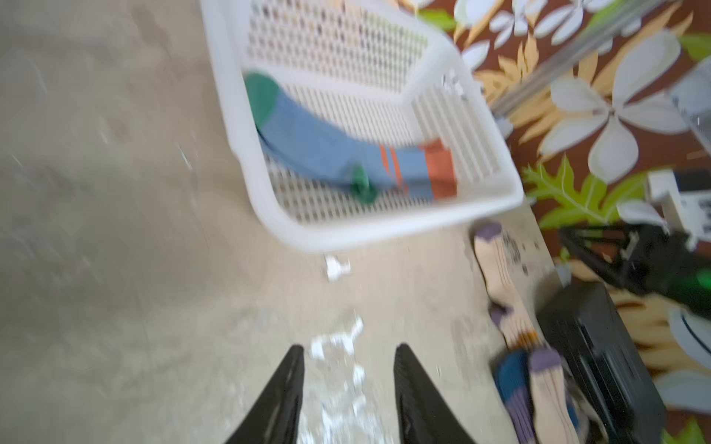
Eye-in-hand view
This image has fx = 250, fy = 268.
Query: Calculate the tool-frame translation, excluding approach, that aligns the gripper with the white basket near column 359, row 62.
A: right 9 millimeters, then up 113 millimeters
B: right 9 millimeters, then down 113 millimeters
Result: A
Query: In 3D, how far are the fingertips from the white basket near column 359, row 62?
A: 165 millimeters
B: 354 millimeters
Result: B
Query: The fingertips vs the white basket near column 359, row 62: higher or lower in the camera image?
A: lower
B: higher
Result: A
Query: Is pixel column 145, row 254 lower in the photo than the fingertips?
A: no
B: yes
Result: A
